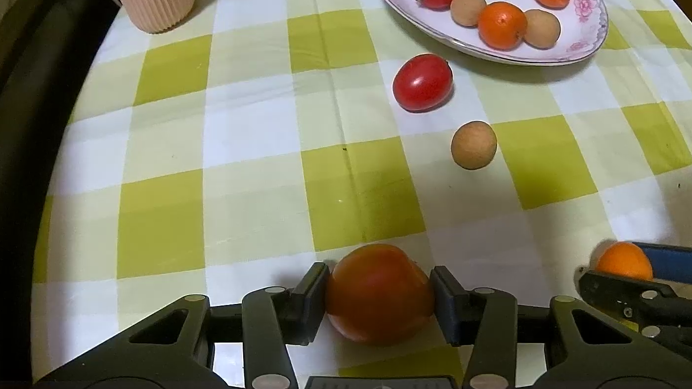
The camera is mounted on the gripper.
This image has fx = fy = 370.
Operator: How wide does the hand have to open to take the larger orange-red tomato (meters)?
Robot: 0.038 m.
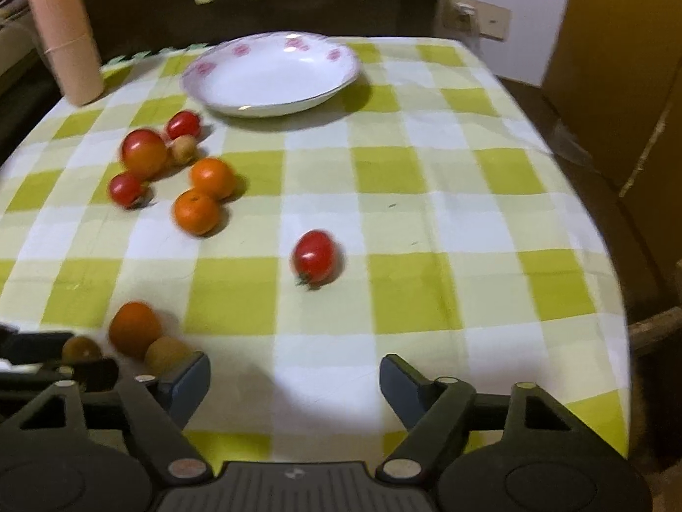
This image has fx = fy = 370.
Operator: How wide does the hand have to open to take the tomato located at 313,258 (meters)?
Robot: 0.026 m.
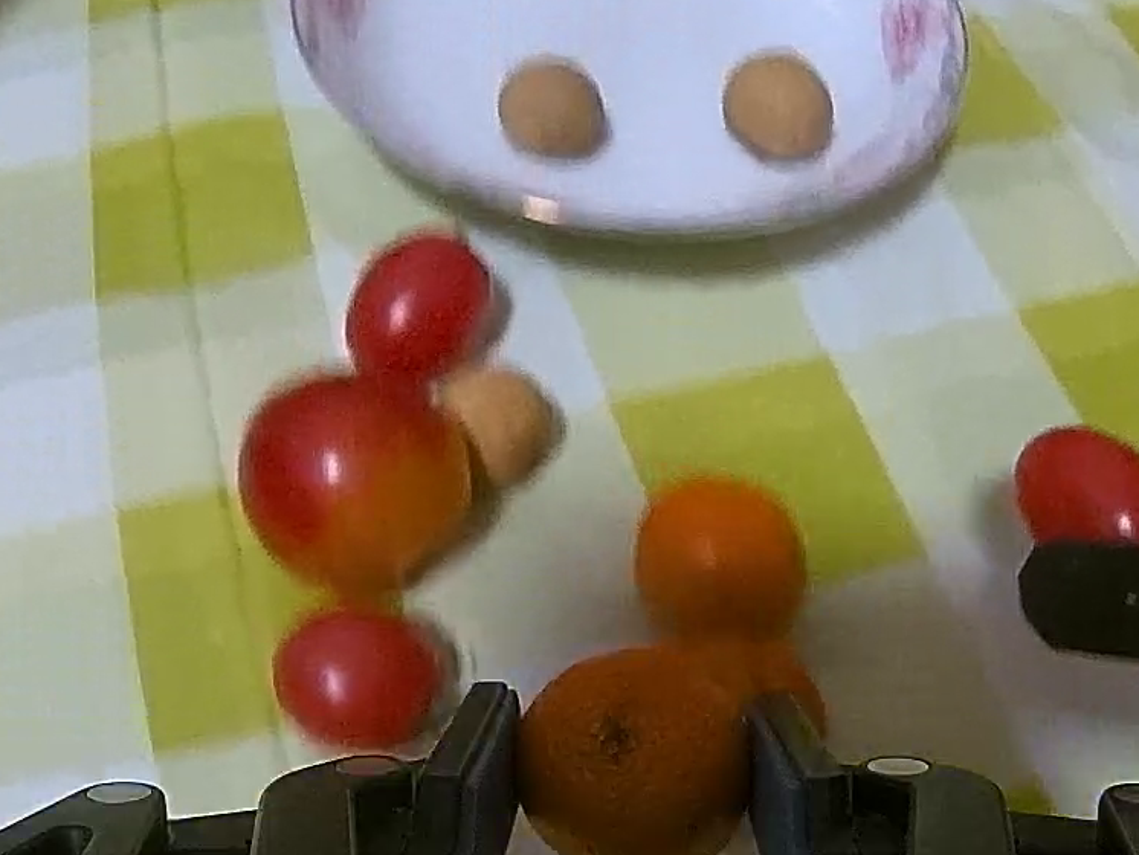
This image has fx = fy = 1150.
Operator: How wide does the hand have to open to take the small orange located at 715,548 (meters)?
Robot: 0.032 m.
